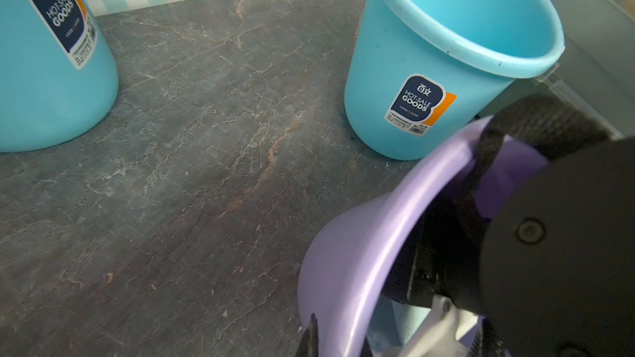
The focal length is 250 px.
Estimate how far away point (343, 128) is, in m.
0.37
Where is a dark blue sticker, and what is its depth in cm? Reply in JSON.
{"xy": [419, 98], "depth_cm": 25.8}
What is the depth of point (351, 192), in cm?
33.4
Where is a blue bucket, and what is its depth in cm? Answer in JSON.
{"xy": [444, 48], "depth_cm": 19.8}
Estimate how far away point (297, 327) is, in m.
0.26
